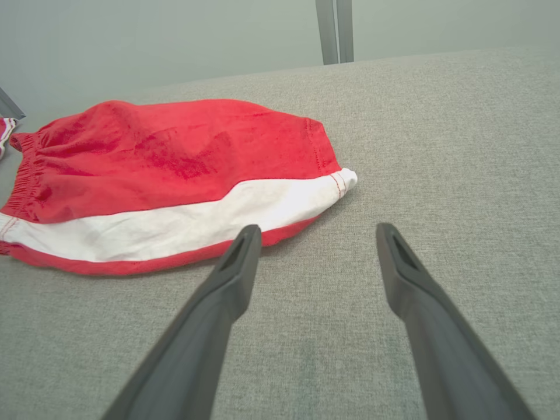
How far away does the spot at pixel (202, 349) sit from the point where this was shot (cm)? Approximately 6.6 cm.
How far away does the spot at pixel (135, 49) sit from the point where this was shot (cm)? Approximately 74.7 cm.
How far away does the spot at pixel (24, 151) sit from the point where this was shot (cm)? Approximately 32.1 cm.
How far away does the spot at pixel (258, 382) sit from the point where this was shot (cm)? Approximately 16.3 cm.
How far away does the spot at pixel (245, 346) sit from the point where this was shot (cm)? Approximately 17.5 cm.
